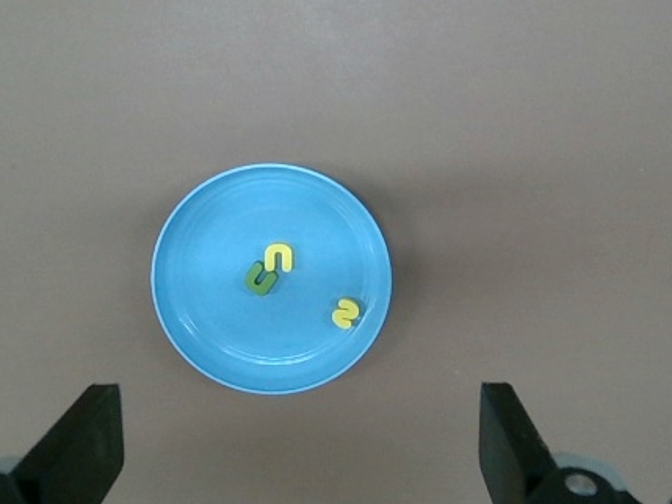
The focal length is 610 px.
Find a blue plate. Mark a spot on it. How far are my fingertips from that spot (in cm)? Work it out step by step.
Where the fingertips would meet: at (303, 395), depth ~ 16.4 cm
Blue plate: at (276, 343), depth ~ 52.8 cm
Ahead = object depth - fingertip depth = 52.8 - 16.4 = 36.4 cm
Right of the fingertips ~ -4.6 cm
Down from the fingertips ~ 9.2 cm
Total distance = sqrt(ahead**2 + right**2 + down**2) = sqrt(36.4**2 + (-4.6)**2 + 9.2**2) = 37.8 cm
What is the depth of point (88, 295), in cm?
52.4
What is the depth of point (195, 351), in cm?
51.6
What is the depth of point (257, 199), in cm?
51.2
